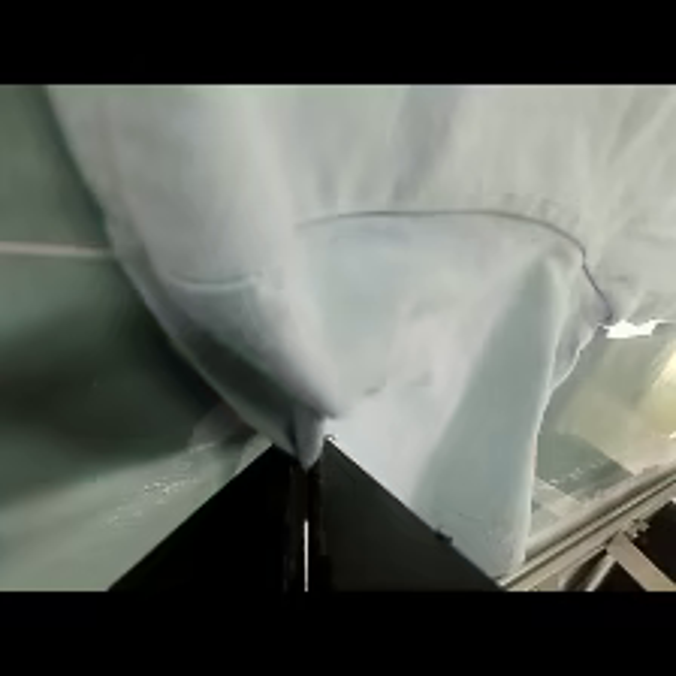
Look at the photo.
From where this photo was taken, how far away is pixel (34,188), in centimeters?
Around 10.2 cm
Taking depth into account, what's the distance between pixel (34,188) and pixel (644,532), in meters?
Around 0.647 m
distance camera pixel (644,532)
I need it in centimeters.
Around 63.0 cm
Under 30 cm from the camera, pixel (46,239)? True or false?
True
